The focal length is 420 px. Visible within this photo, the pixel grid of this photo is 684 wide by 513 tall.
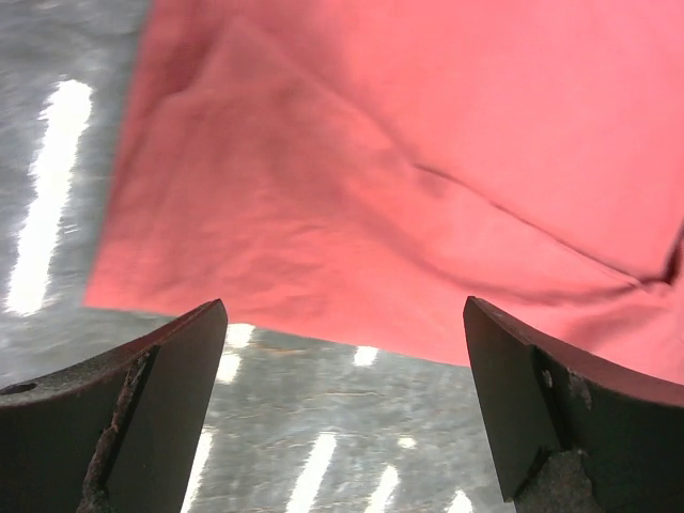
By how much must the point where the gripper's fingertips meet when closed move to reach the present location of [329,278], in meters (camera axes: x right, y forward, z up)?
(-0.008, 0.079, 0.008)

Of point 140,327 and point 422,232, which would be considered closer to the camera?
point 140,327

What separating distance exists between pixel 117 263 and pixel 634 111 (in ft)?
1.068

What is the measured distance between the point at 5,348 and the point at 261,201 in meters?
0.126

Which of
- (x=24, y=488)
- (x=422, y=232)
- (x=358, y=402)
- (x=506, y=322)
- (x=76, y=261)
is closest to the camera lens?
(x=24, y=488)

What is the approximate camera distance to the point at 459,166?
23.8cm

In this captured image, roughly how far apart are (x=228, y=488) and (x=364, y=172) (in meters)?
0.202

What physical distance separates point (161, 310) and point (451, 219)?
6.47 inches

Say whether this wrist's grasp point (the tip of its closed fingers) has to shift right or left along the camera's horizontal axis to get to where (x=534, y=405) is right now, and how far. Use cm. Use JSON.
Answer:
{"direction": "right", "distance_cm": 4.4}

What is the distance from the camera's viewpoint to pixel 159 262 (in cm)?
18.9

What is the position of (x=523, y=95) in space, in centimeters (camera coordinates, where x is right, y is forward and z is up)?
(10.0, 23.9, 9.3)

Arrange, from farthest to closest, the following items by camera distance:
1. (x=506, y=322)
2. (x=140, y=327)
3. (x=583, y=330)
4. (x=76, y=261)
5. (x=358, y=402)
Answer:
(x=583, y=330), (x=358, y=402), (x=140, y=327), (x=76, y=261), (x=506, y=322)

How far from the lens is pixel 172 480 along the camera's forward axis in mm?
105

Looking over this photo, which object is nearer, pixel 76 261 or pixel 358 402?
pixel 76 261

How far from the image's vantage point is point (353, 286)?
0.774ft

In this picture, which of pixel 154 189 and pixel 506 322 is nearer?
pixel 506 322

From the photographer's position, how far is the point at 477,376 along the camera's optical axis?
0.443 ft

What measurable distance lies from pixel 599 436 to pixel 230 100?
6.83 inches

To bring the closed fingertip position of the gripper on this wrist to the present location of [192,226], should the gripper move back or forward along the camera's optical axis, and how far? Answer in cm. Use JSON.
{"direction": "forward", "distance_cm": 4.1}

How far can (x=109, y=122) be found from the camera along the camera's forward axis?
0.540 ft

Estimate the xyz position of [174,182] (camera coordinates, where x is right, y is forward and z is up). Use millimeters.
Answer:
(-75, 181, 33)

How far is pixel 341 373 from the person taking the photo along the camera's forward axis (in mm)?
254

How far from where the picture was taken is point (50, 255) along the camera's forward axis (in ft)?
0.563

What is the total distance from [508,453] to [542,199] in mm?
204

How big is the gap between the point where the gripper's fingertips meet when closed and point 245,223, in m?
0.077

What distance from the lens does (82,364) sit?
0.090m

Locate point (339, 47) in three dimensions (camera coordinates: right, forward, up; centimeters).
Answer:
(-0.4, 19.0, 9.6)
